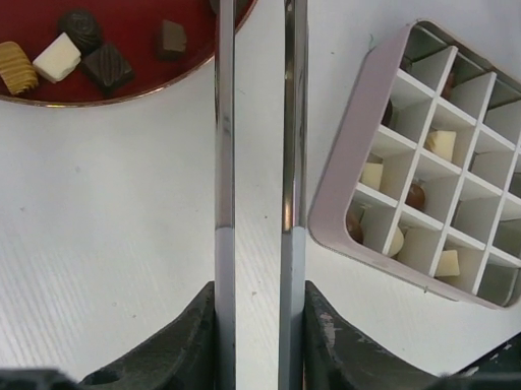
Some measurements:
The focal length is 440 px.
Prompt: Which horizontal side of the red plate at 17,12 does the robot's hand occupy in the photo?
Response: Right.

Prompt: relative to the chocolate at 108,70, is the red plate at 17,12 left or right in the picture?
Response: Left.

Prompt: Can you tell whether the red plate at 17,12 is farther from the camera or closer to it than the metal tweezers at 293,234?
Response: Farther.

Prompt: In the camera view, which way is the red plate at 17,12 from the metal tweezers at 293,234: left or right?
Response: Left.

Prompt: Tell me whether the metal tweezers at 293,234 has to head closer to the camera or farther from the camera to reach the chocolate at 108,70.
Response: Farther.

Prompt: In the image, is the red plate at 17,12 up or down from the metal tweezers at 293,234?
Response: Up.

